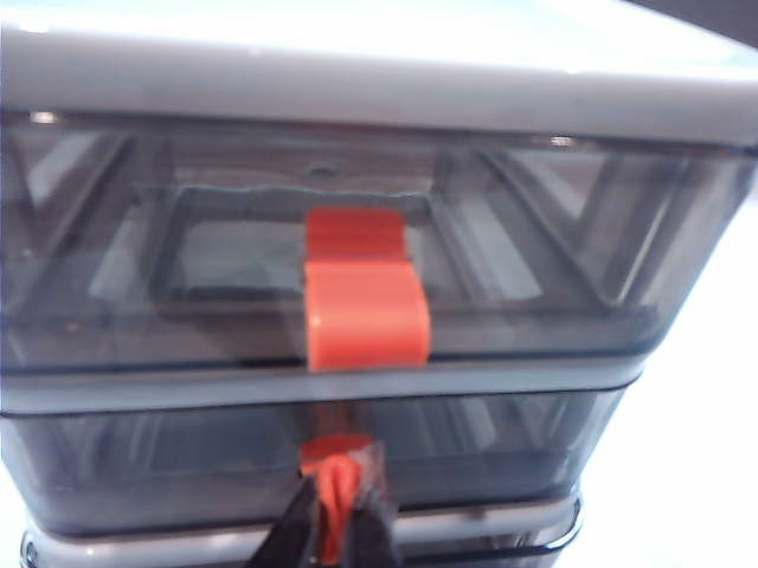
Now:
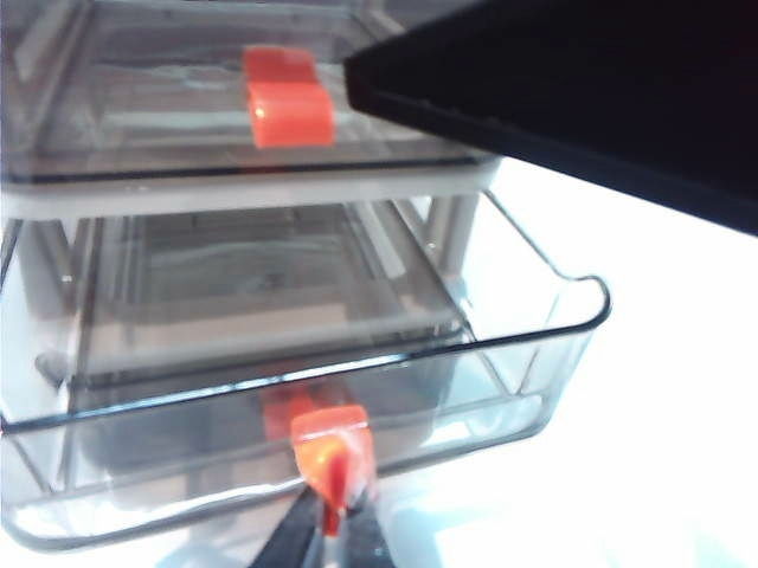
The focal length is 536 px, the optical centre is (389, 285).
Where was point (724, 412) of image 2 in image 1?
out of view
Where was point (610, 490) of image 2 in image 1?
out of view
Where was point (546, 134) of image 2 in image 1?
moved
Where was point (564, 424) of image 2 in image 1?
out of view
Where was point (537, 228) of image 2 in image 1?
hidden
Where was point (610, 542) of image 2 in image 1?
out of view
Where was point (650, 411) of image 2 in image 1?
out of view
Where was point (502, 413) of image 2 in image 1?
out of view
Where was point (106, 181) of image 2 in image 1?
[116, 371]
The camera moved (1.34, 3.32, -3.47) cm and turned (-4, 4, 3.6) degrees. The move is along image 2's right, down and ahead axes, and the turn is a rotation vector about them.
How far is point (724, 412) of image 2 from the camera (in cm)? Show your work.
Match in image 1: out of view, so can't triangulate
Estimated depth ≈ 22.6 cm
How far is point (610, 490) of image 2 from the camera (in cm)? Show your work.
Match in image 1: out of view, so can't triangulate
Estimated depth ≈ 19.2 cm
